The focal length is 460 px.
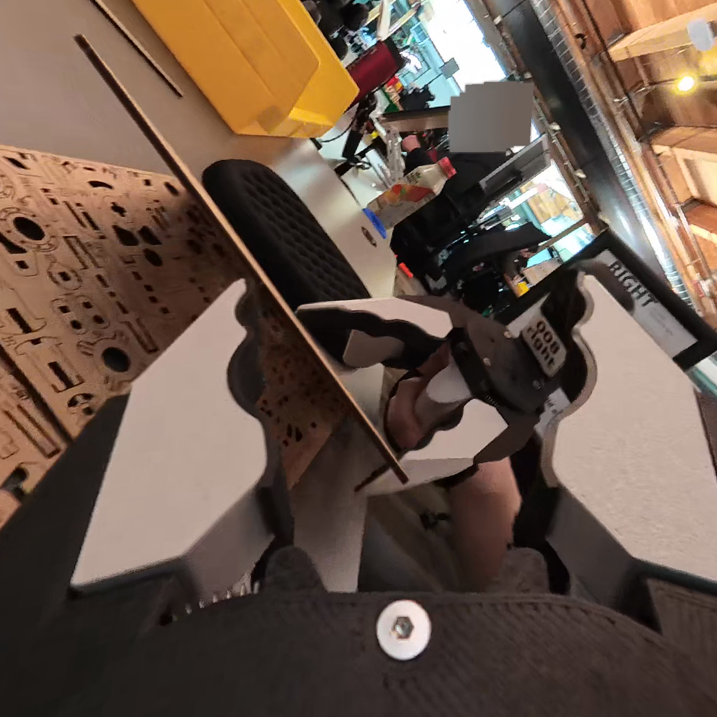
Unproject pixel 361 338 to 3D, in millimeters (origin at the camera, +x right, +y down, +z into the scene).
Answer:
(5, -14, 286)

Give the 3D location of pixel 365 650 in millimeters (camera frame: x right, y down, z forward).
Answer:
(2, 31, 53)

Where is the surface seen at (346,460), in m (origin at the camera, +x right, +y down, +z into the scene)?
(-0.004, 0.059, 0.283)

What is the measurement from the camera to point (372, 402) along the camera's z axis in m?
0.356

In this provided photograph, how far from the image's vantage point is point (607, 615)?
5.1 cm

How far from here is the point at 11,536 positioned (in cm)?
7.4

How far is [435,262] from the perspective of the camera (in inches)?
85.19

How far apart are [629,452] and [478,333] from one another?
22.9cm

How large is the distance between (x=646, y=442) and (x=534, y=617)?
0.038 m

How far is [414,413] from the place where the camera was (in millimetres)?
312

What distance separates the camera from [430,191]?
829 mm

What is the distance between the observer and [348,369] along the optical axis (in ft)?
1.160

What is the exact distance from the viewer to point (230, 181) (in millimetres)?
314

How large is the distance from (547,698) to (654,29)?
19.192 ft

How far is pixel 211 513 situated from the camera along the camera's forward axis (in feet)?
0.237
